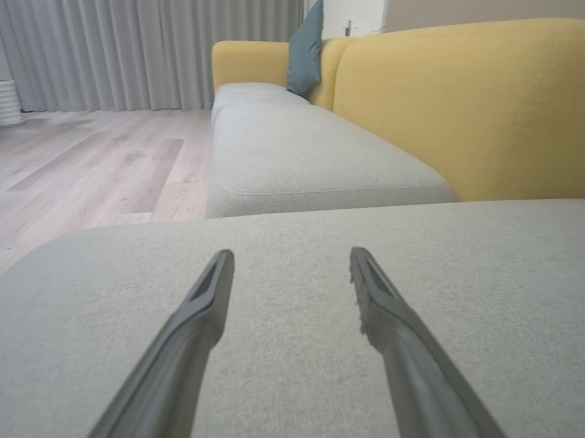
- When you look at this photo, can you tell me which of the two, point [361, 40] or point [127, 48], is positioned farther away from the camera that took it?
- Point [127, 48] is farther.
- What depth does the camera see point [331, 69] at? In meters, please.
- About 1.59 metres from the camera.
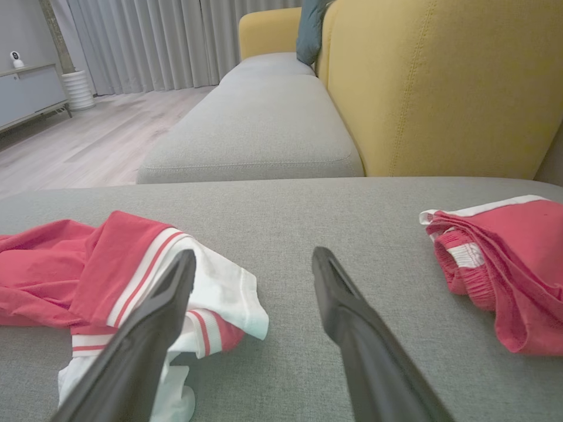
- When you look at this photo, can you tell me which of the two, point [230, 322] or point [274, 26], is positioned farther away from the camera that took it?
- Point [274, 26] is farther.
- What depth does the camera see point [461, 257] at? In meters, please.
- About 0.25 metres from the camera.
